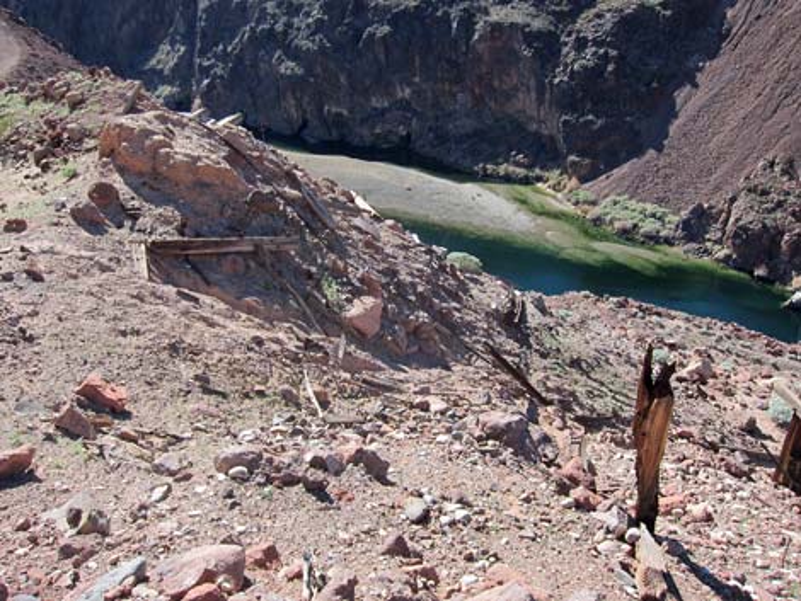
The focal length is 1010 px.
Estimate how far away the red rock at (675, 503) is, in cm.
1102.3
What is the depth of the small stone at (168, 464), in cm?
785.7
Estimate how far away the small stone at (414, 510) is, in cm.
796.3
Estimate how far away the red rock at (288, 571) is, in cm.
653.1
